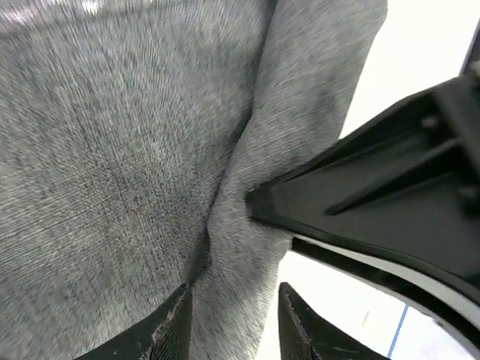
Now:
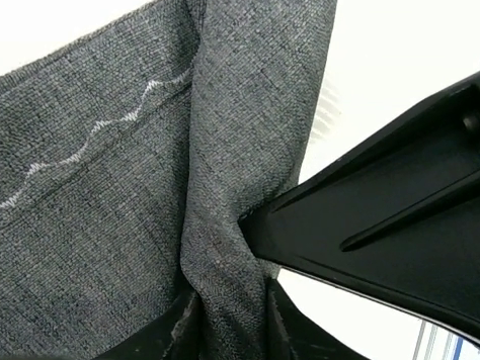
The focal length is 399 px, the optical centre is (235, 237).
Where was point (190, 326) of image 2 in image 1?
on the gripper
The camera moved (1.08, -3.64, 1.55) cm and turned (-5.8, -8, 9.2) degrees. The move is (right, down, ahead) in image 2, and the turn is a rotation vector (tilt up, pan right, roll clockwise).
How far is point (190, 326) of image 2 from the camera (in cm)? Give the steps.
In image 1: it moves with the camera, so can't triangulate
Estimated depth ~ 11.1 cm
